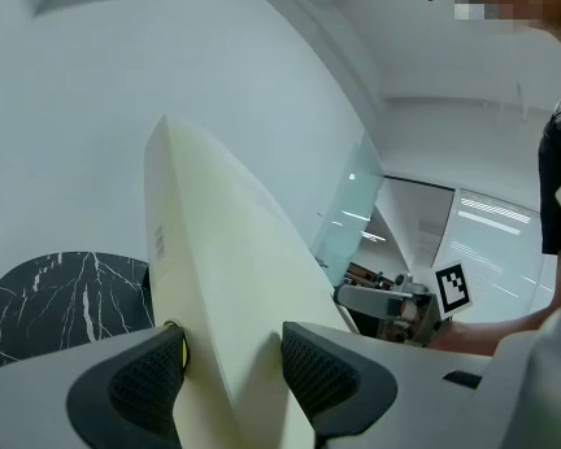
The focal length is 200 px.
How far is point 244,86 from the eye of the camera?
42.19 inches

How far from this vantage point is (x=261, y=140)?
49.40 inches

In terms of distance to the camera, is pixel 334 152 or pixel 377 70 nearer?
pixel 334 152

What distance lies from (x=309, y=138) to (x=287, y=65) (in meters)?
0.584

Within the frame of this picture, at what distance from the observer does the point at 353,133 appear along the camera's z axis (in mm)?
2033

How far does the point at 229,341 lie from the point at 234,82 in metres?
1.331

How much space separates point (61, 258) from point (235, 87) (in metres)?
1.244

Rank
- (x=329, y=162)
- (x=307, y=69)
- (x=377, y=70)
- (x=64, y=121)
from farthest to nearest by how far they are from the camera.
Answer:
(x=377, y=70) > (x=329, y=162) > (x=307, y=69) > (x=64, y=121)

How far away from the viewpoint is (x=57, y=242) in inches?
20.67

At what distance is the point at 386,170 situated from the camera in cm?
244.2

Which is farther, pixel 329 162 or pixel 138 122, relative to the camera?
pixel 329 162

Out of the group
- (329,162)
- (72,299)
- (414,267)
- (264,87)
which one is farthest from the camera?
(414,267)

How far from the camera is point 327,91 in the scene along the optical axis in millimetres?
1615

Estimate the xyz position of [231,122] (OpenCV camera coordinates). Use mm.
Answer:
(-269, -616, 1076)

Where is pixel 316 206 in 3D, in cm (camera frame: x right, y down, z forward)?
(33.0, -16.1, 184.0)

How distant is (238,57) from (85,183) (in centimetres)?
113.4

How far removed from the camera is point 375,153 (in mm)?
2486

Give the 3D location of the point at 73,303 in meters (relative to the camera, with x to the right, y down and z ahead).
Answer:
(-0.511, 0.204, 0.300)

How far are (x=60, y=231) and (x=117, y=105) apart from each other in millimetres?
663

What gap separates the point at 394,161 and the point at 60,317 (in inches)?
121.37

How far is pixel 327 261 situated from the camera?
2.103m

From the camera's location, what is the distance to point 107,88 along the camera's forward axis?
0.582m
